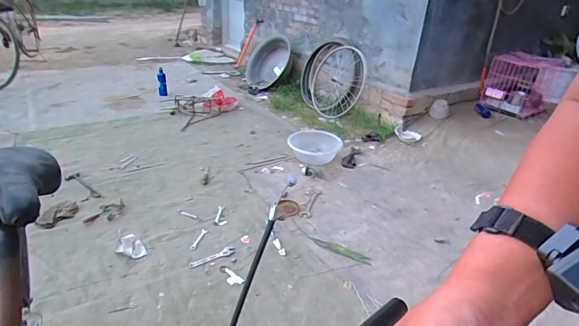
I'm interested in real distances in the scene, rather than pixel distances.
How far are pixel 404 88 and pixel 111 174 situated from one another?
1.82 metres

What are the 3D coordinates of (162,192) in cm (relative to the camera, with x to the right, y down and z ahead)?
(-64.5, 15.0, 191.1)

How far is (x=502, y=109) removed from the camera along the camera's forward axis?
96.76 inches

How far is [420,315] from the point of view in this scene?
0.900 feet

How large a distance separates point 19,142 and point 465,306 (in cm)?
258.5

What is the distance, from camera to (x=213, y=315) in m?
1.25

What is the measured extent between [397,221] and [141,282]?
3.673 ft

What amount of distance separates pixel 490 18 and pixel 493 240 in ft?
8.31

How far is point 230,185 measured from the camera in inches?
79.25

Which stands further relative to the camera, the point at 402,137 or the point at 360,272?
the point at 402,137

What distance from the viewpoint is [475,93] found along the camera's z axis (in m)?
2.58

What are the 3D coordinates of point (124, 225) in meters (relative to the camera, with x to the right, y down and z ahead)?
(-0.706, 0.265, 1.609)

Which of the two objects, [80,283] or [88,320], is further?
[80,283]

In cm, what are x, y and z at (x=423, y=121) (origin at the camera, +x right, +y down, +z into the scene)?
(88.6, -27.2, 249.4)

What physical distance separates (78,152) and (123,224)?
88.0 centimetres

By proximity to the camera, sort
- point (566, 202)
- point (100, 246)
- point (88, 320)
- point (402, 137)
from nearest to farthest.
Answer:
1. point (566, 202)
2. point (88, 320)
3. point (100, 246)
4. point (402, 137)

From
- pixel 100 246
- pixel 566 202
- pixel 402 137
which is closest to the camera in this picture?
pixel 566 202

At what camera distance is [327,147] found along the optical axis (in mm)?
2279

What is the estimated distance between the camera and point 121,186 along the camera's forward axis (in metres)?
1.94

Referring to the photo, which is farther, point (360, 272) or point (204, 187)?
point (204, 187)

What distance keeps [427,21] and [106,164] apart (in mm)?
1983

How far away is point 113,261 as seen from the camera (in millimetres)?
1437

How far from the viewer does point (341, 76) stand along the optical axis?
2.72 m
